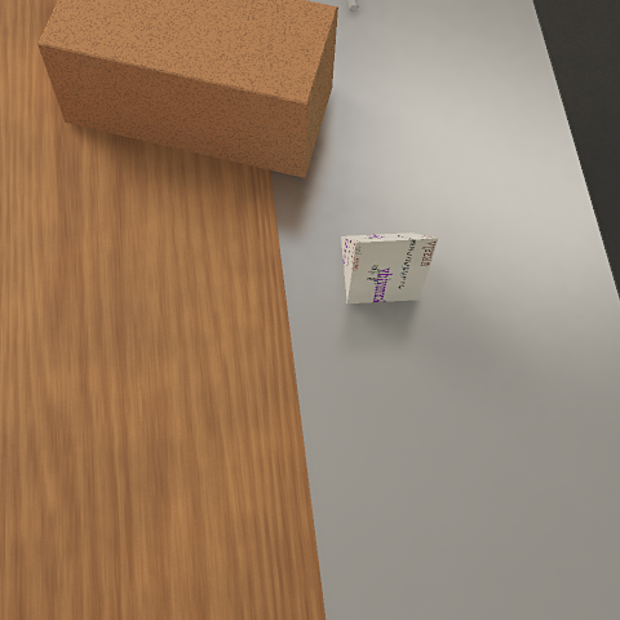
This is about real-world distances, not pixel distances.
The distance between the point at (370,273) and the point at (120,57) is 17 centimeters.
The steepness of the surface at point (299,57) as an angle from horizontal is 0 degrees.
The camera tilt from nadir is 24 degrees.
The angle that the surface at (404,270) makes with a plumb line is 0 degrees.
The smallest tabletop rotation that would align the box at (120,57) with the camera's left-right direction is 14 degrees.
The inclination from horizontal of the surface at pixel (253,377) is 0 degrees.
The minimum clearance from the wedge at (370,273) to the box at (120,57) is 4 centimeters.
